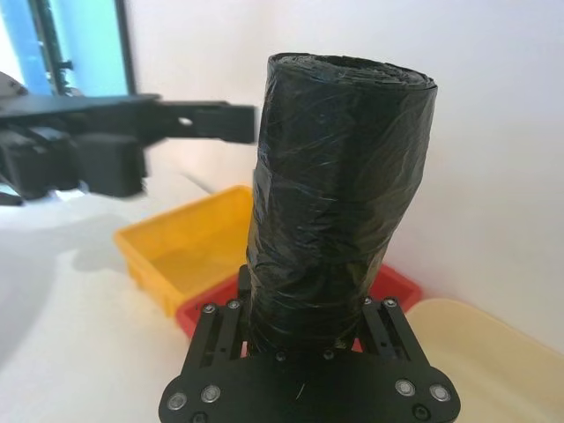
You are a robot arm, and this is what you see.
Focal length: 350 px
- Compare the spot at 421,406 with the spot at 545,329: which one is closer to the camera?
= spot at 421,406
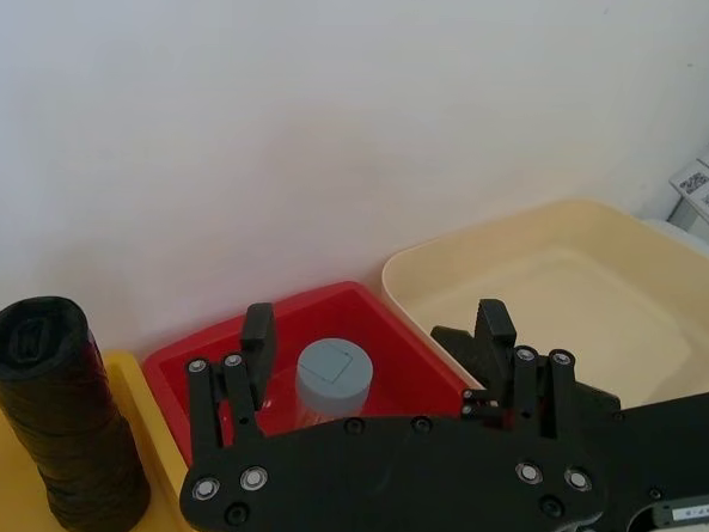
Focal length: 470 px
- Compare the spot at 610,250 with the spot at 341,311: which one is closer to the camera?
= spot at 341,311
